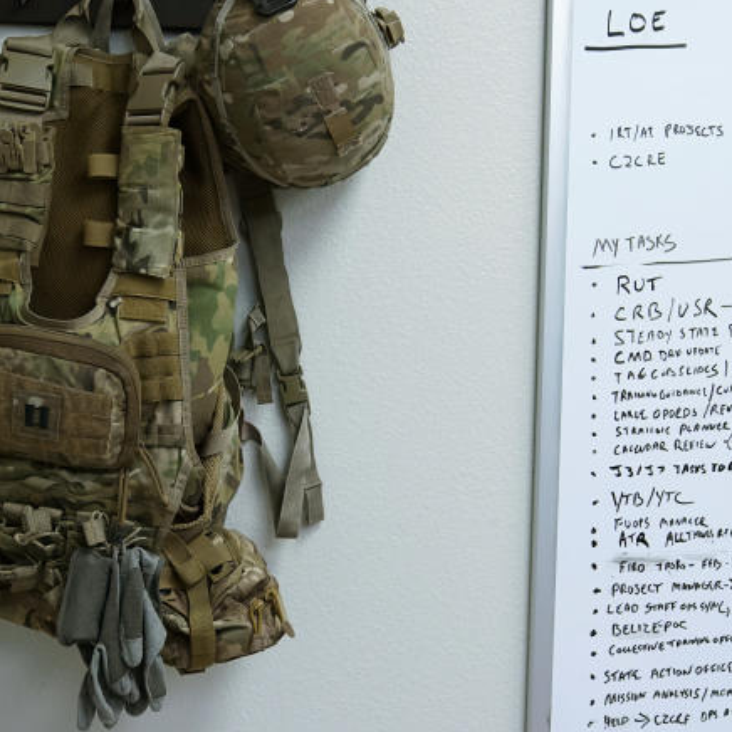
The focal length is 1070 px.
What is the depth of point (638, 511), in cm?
143.6
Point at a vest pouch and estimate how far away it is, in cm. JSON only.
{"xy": [47, 397], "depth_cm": 119.2}
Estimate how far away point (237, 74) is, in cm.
121.4
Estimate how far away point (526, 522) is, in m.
1.444
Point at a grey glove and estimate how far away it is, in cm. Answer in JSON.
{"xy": [115, 632], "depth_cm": 121.7}
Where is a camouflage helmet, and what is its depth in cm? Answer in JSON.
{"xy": [298, 74], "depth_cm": 120.3}
